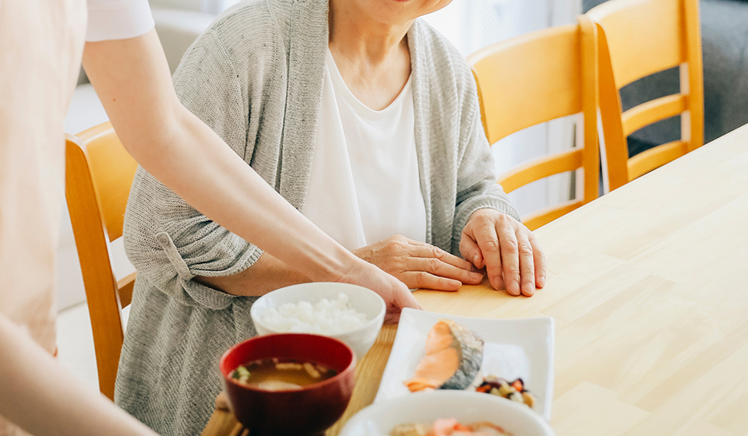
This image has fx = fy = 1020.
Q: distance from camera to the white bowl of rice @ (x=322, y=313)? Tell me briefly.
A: Its depth is about 97 cm.
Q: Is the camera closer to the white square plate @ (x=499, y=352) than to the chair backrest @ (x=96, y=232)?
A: yes
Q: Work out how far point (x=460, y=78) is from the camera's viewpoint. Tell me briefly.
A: About 146 cm.
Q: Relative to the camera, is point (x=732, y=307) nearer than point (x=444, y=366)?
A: no
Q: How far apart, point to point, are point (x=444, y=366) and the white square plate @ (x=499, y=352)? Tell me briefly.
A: About 7 cm apart.
